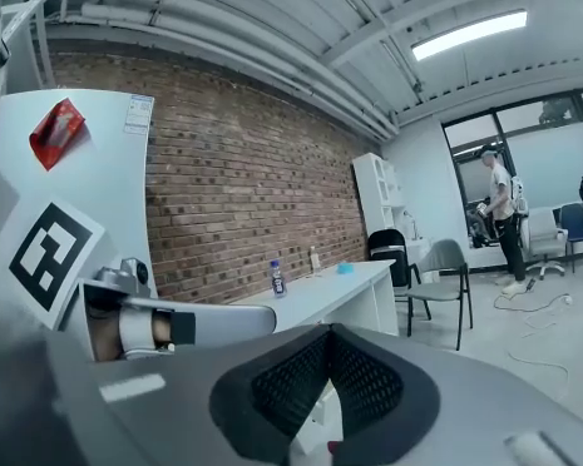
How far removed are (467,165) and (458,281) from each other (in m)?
1.911

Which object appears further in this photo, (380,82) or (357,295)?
(380,82)

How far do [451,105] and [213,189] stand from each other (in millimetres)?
3451

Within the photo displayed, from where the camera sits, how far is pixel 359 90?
2.085 meters

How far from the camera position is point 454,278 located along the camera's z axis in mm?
2127

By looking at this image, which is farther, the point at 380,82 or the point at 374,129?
the point at 374,129

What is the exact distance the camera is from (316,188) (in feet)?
5.809

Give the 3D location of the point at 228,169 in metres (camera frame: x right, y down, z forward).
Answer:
(-0.429, -0.419, 1.241)

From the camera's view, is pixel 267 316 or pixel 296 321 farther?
pixel 296 321

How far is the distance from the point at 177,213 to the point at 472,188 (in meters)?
3.732

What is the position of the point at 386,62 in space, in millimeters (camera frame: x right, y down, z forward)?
(1023, -2050, 1560)

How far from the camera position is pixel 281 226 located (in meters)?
1.452

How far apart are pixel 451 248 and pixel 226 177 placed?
1.846 m

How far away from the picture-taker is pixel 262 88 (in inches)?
58.91

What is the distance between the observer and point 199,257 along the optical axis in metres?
1.059

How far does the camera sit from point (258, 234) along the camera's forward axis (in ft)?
4.338

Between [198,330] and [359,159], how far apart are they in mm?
2392

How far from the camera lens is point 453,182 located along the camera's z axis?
7.164ft

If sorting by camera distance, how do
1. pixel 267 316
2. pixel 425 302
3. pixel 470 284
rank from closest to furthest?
pixel 267 316 → pixel 425 302 → pixel 470 284

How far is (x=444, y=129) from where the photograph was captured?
2331 mm

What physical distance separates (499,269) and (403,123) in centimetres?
289.4

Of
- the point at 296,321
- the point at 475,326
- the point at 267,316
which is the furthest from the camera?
the point at 475,326

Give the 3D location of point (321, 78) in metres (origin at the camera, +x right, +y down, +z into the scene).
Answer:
(0.242, -1.589, 1.590)
